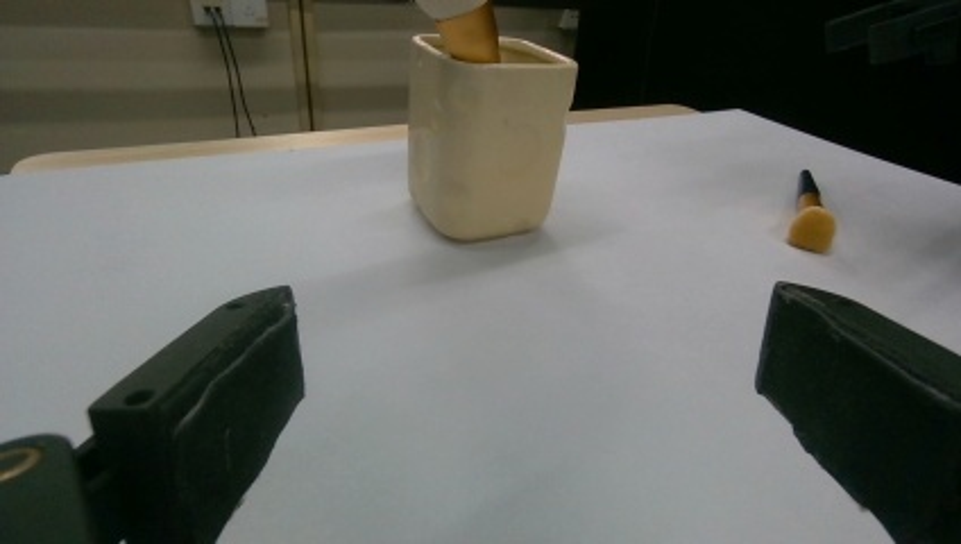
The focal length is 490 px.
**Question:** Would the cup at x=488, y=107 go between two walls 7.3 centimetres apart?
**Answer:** No.

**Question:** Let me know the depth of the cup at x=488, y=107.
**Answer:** 0.262 metres.

